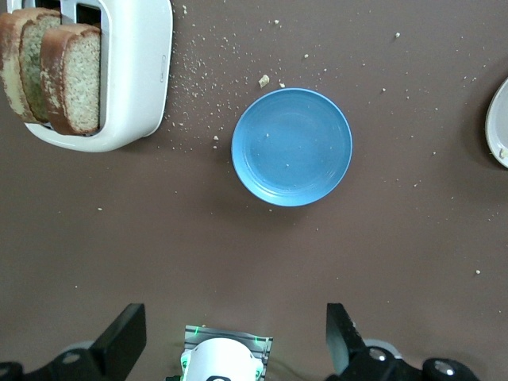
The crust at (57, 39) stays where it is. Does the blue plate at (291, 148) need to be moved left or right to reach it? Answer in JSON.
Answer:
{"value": "left"}
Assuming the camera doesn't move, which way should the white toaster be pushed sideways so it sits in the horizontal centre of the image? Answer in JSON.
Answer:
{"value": "right"}
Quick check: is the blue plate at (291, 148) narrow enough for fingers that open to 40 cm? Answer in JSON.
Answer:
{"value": true}
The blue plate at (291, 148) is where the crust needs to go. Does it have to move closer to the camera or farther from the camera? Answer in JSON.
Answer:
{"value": "farther"}
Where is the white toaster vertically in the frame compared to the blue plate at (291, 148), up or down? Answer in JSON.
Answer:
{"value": "up"}
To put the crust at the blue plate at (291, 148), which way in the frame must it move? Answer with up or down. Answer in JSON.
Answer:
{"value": "down"}
